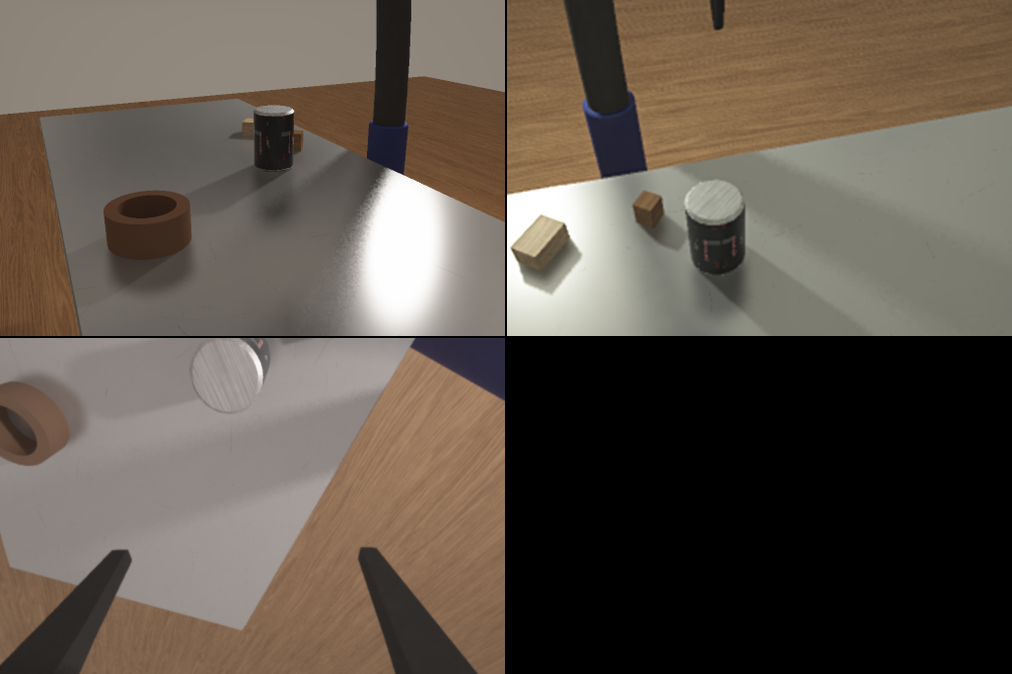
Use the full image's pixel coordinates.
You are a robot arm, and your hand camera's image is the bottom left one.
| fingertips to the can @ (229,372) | 22.8 cm |
